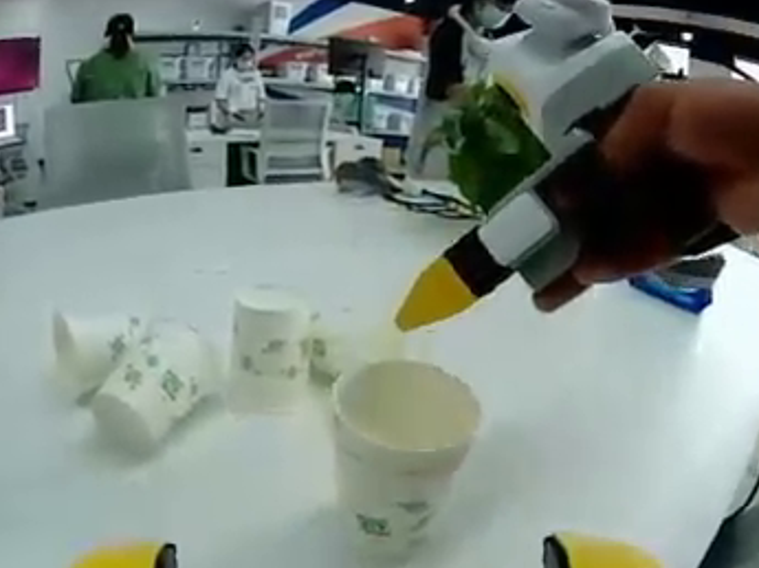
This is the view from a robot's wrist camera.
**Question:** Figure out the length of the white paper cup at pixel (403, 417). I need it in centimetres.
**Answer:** Around 8.6cm long.

